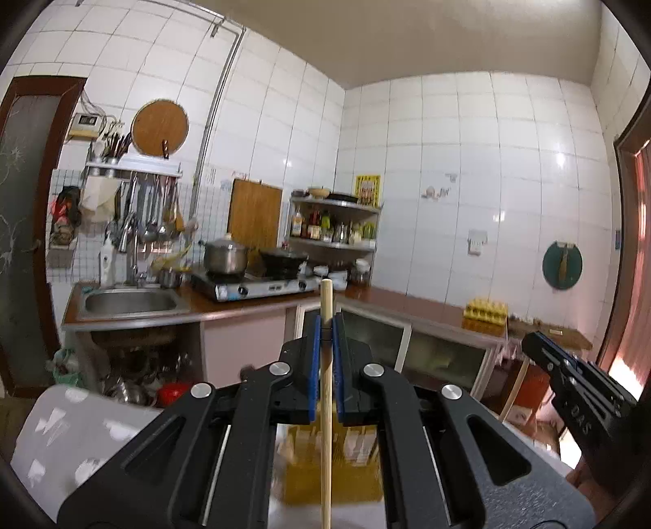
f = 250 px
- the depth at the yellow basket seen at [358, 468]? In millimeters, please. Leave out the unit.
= 231
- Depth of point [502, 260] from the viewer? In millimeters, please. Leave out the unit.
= 1447
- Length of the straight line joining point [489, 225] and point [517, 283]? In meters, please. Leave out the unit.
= 0.466
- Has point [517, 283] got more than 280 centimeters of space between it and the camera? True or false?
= False.
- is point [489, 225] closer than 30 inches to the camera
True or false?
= False.
